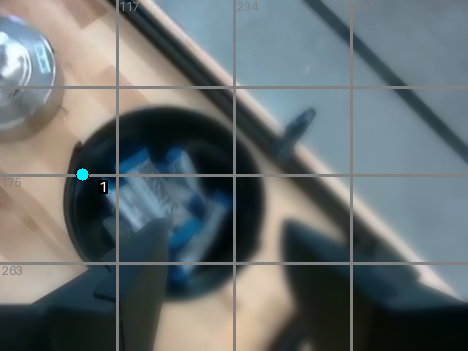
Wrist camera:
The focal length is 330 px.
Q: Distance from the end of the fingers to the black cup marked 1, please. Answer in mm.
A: It's 180 mm.
